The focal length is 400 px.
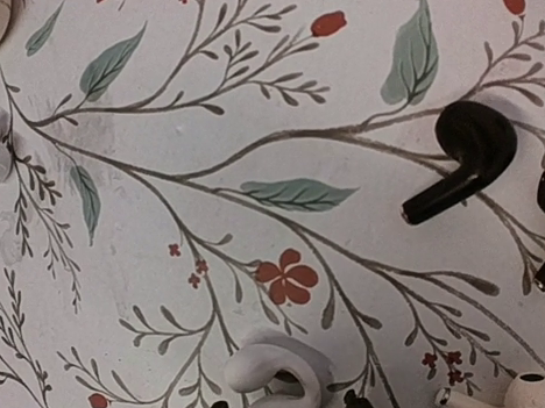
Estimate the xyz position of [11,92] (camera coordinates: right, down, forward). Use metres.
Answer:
(-0.109, -0.047, 0.137)

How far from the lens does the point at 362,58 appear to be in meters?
0.09

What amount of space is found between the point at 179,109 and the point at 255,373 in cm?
7.6

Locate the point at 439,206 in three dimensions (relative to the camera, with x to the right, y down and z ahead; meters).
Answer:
(0.036, 0.000, 0.080)

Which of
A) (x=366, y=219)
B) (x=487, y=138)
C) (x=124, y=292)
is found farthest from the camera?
(x=124, y=292)

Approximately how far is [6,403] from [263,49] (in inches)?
7.83

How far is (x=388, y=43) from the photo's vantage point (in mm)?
90

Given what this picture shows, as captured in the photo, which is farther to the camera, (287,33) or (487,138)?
(287,33)

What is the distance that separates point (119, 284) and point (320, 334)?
0.214ft

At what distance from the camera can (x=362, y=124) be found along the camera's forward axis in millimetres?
93

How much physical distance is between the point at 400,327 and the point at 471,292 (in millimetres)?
19

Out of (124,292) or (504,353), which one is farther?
(124,292)

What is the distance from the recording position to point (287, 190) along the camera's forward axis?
0.10 meters

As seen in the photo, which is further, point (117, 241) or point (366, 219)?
point (117, 241)

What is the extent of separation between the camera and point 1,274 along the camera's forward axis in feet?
0.47

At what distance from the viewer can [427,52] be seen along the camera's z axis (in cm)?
8.7

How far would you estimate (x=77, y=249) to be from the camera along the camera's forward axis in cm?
12.5

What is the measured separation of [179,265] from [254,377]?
3.8 centimetres

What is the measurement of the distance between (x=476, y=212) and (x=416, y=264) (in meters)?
0.02

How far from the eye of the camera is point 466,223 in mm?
85

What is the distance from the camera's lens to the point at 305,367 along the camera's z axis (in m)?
0.10

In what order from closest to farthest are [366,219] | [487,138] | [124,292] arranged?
1. [487,138]
2. [366,219]
3. [124,292]

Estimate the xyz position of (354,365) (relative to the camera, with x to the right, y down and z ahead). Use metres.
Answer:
(0.021, 0.042, 0.095)
